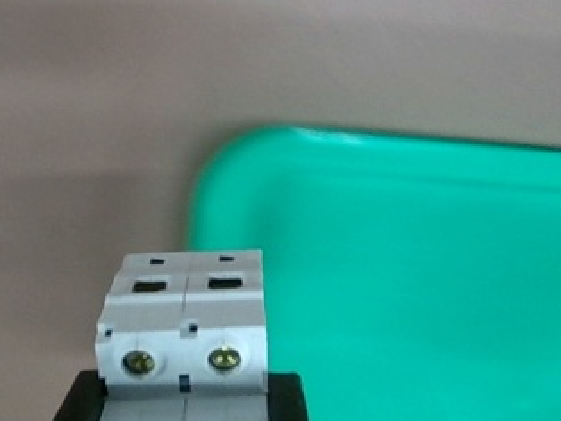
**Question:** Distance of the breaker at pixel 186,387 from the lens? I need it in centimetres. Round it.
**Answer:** I'd estimate 15 centimetres.

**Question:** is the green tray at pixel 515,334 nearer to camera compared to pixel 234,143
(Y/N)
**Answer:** N

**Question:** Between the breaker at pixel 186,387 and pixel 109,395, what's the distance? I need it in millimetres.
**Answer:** Roughly 17 millimetres.

